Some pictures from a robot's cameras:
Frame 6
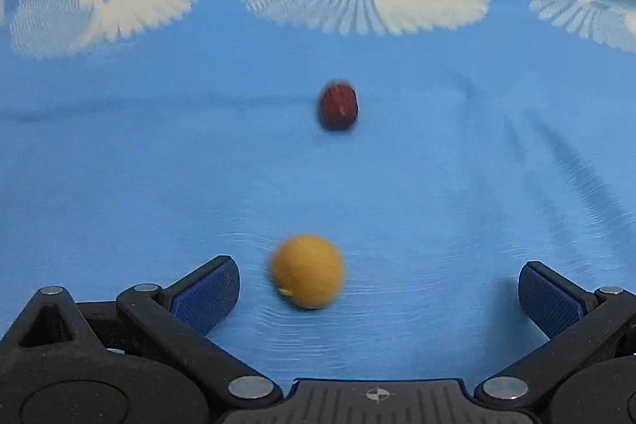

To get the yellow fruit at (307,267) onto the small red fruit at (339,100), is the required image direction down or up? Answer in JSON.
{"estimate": "up"}

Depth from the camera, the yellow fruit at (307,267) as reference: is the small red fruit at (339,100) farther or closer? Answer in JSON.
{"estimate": "farther"}

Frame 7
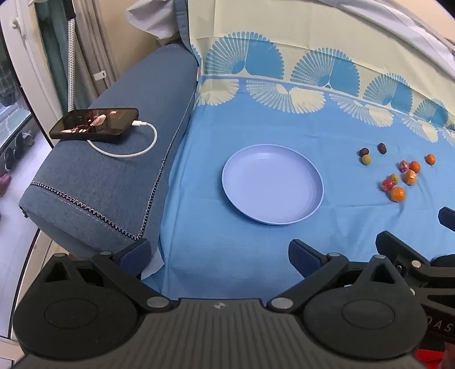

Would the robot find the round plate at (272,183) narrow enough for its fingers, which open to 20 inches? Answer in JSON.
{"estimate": true}

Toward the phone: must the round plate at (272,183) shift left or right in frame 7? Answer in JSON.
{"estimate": "left"}

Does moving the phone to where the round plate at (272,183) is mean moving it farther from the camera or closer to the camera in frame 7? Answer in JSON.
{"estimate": "farther"}

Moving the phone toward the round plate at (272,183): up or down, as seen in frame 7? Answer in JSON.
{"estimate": "down"}

